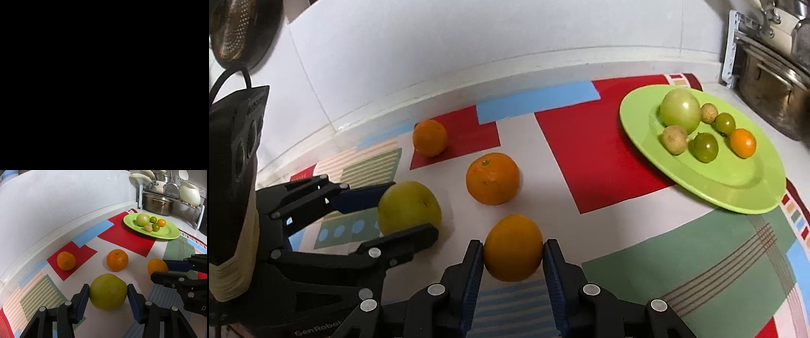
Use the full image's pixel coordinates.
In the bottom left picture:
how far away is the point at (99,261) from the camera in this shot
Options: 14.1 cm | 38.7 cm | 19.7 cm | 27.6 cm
19.7 cm
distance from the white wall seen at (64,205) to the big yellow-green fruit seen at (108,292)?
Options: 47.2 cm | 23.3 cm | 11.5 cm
23.3 cm
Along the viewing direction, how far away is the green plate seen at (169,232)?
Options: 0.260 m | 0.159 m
0.260 m
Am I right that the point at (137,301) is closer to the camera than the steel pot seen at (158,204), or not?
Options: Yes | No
Yes
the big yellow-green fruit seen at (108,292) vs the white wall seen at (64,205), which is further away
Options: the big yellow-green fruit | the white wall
the white wall
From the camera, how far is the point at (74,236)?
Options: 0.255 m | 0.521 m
0.255 m
